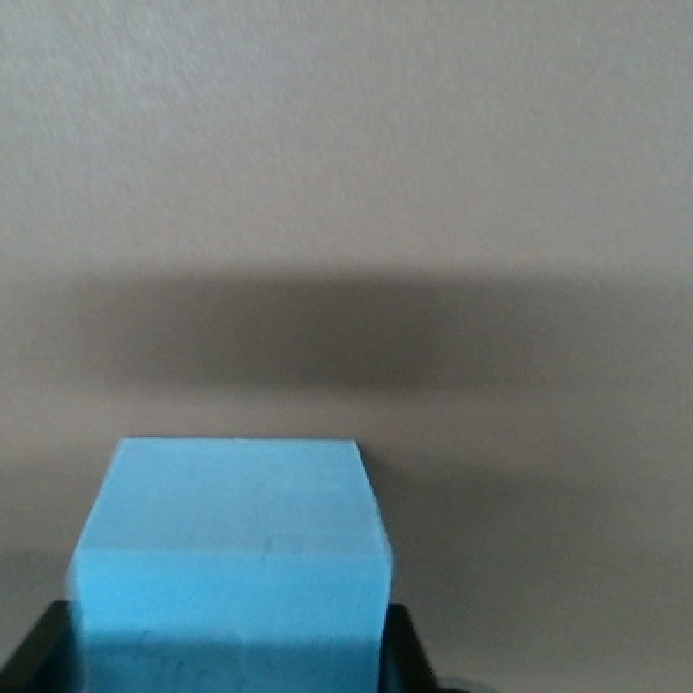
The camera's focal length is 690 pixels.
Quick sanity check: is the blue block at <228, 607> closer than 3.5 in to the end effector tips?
yes

